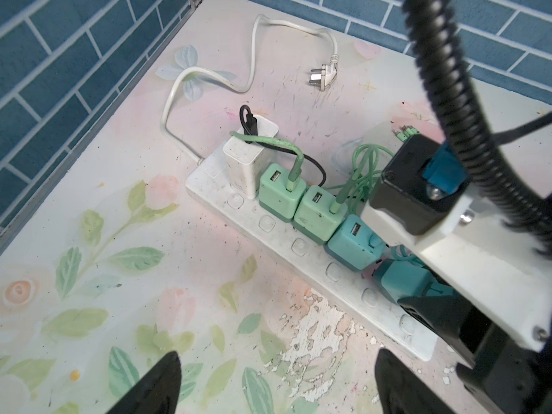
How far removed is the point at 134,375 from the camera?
205 mm

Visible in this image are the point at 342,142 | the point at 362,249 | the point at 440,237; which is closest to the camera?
the point at 440,237

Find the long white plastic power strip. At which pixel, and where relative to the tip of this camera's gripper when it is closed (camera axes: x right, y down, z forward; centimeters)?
[278, 235], offset (0.3, -2.8, 16.3)

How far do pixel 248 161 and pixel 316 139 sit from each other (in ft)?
0.54

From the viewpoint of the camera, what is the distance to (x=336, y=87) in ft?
1.32

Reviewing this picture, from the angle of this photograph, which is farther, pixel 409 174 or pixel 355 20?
pixel 355 20

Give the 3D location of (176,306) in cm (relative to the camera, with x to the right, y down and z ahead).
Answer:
(-10.3, 9.7, 23.4)

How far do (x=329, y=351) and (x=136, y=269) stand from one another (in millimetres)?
221

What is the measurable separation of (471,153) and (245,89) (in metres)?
0.36

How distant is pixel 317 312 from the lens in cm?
24.6

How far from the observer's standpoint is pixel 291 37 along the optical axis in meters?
0.45

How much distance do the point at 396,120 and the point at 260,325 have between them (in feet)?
1.17

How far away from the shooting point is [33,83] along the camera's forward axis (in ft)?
0.94

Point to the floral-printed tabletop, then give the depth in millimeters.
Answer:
[61, 233], 255 millimeters

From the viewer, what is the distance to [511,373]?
0.10m

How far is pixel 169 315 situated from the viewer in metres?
0.23

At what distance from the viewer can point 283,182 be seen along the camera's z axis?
0.23 metres

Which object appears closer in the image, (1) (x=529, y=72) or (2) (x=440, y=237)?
(2) (x=440, y=237)

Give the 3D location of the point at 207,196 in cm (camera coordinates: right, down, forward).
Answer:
(-7.9, -1.0, 26.8)
